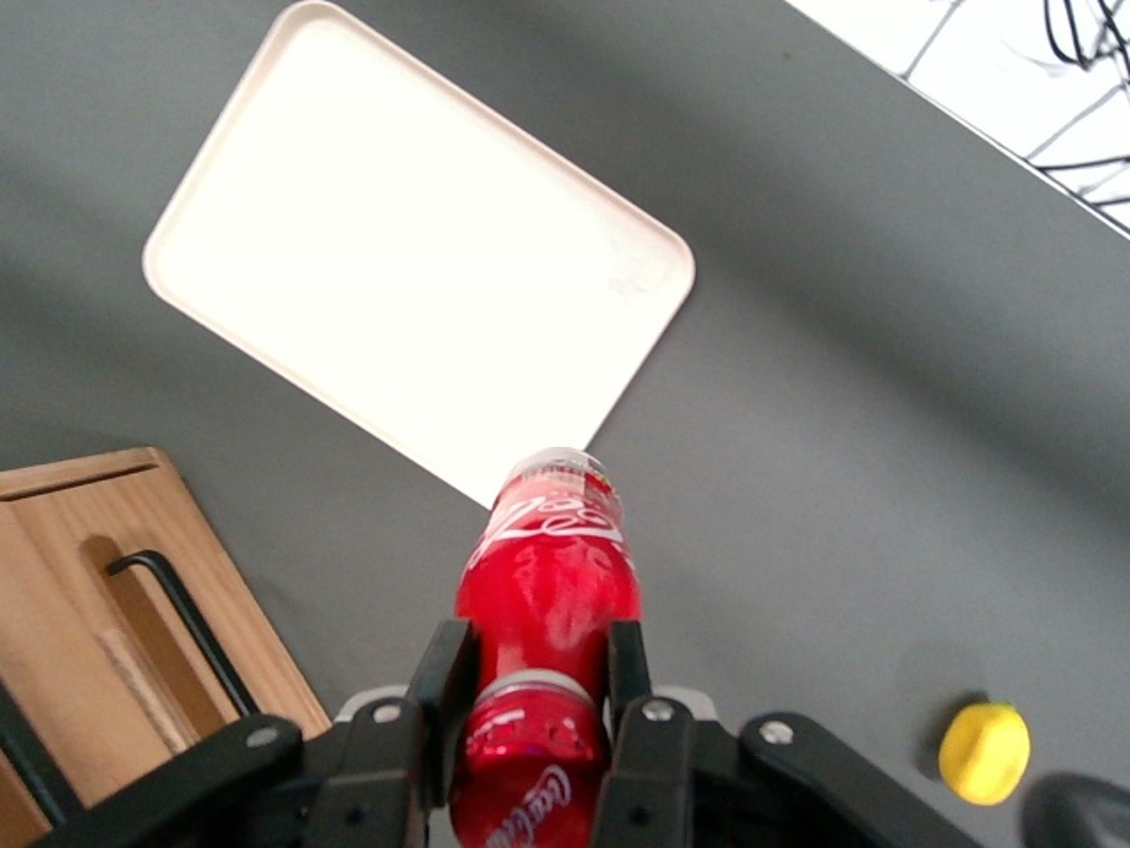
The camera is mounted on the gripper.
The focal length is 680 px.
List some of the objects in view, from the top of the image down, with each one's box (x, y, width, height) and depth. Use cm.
1. white rectangular tray: [145, 2, 549, 503]; 54.5 cm
2. wooden drawer box: [0, 449, 328, 399]; 40.4 cm
3. yellow plastic lemon: [938, 703, 93, 103]; 54.4 cm

